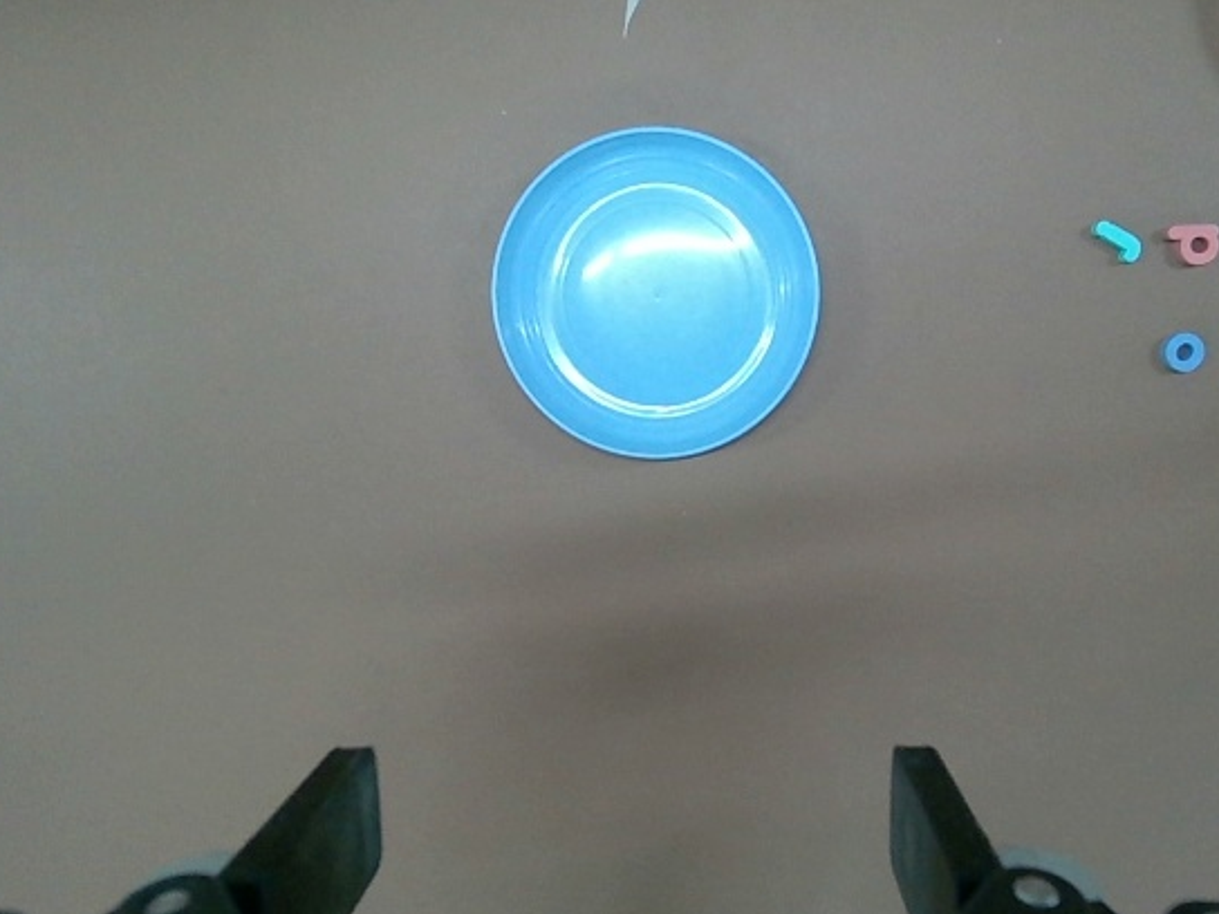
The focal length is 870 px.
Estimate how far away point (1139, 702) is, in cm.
58.1
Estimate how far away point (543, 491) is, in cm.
56.2
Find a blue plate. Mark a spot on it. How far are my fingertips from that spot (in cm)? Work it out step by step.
Where the fingertips would meet: pixel (638, 765), depth ~ 16.4 cm
Blue plate: pixel (657, 276), depth ~ 53.9 cm
Forward = object depth - fingertip depth = 53.9 - 16.4 = 37.5 cm
Right of the fingertips ~ -1.1 cm
Down from the fingertips ~ -16.2 cm
Distance = sqrt(forward**2 + right**2 + down**2) = sqrt(37.5**2 + (-1.1)**2 + (-16.2)**2) = 40.9 cm
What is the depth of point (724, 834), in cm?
59.0
